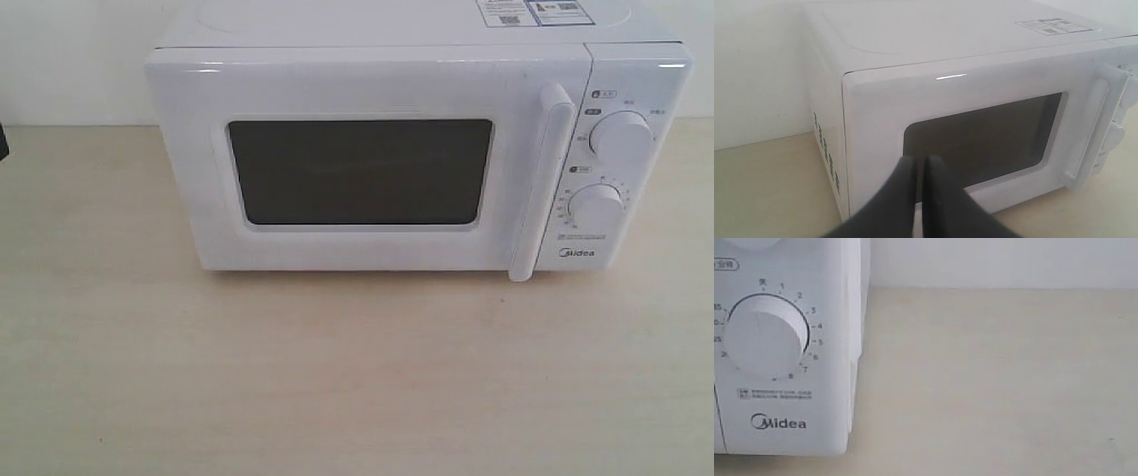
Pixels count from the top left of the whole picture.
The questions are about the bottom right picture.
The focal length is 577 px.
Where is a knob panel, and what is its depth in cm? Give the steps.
Location: (772, 330)
Edges: (752, 377), (778, 297)
Apparent size = √((778 − 752)² + (377 − 297)²) = 84 px
Physical size ≈ 4.9 cm
Depth = focal length × physical size / apparent size = 577 × 4.9 / 84 = 33.7 cm
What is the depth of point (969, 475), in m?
0.39
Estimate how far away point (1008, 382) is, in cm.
49.0
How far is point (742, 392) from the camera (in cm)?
35.4
